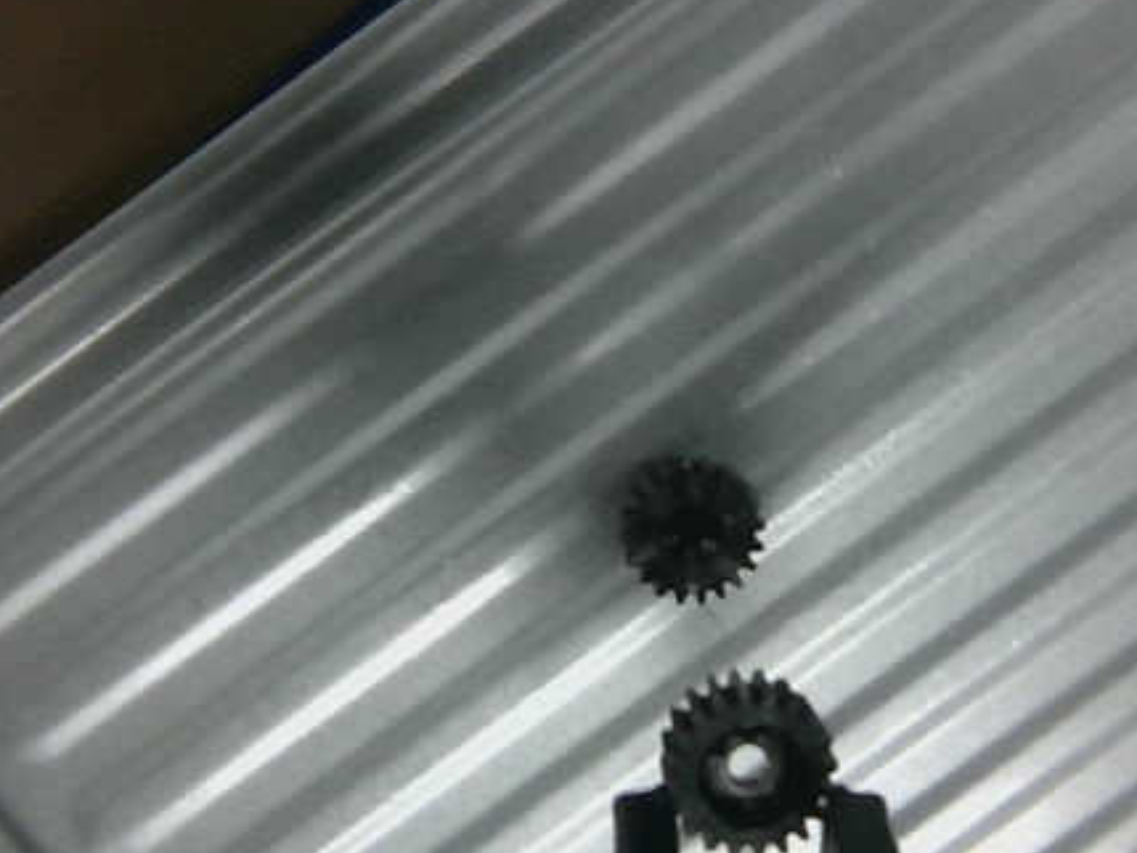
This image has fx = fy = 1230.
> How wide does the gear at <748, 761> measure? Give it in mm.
22 millimetres
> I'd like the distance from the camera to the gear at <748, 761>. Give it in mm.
162 millimetres
